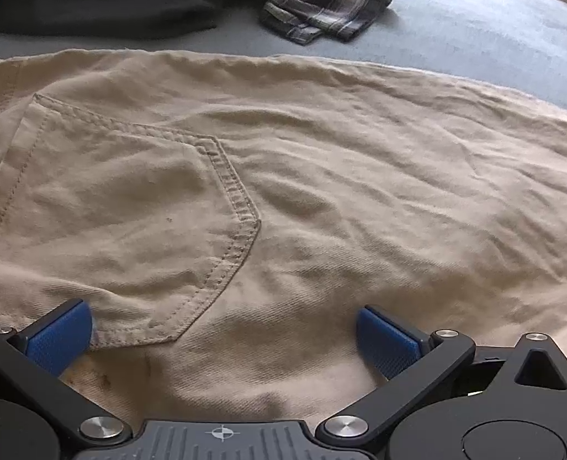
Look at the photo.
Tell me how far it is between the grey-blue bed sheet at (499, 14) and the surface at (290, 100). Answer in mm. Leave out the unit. 409
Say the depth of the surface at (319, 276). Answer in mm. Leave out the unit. 158
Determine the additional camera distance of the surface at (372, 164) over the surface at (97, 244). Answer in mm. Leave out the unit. 44
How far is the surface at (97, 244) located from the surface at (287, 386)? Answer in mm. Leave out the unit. 98
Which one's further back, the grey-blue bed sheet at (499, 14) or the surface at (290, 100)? grey-blue bed sheet at (499, 14)
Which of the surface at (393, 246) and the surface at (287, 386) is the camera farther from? surface at (393, 246)
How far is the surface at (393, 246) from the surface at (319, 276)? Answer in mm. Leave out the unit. 36
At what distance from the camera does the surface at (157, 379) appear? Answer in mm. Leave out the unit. 128
